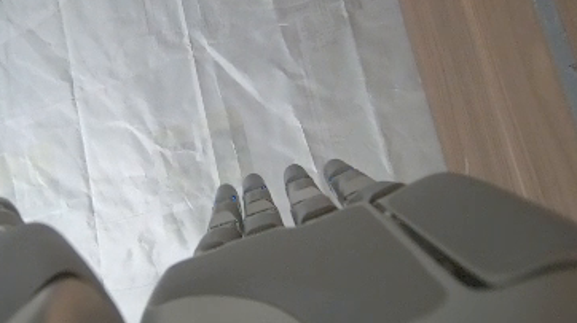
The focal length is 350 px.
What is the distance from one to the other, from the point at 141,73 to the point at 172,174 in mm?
174

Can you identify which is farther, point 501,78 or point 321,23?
point 321,23

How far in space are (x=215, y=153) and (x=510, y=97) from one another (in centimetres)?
36.4

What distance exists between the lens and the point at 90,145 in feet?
1.874

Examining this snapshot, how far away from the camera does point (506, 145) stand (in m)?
0.395

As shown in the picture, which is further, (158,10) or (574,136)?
(158,10)

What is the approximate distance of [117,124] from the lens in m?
0.570

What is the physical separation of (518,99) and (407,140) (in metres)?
0.205

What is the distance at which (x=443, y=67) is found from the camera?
47.7cm

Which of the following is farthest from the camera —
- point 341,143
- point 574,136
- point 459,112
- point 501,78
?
point 341,143

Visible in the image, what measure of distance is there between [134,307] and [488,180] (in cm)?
51.3

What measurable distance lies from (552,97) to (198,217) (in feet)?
1.407

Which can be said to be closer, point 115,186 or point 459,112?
point 459,112

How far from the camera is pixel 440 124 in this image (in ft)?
1.752

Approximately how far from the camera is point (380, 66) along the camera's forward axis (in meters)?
0.560

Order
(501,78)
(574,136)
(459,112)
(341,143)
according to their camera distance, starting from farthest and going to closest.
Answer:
(341,143) > (459,112) > (501,78) > (574,136)

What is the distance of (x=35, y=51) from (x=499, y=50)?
70.9cm

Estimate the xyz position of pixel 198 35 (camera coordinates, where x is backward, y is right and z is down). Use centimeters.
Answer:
(-57.1, -15.2, -19.6)

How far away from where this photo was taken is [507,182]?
1.351 ft

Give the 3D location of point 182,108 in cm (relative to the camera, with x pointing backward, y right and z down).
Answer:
(-56.6, -17.8, -8.1)

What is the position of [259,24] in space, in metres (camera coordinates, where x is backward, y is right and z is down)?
(-0.567, -0.050, -0.204)

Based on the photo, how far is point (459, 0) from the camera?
15.70 inches

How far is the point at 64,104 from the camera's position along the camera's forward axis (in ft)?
1.894
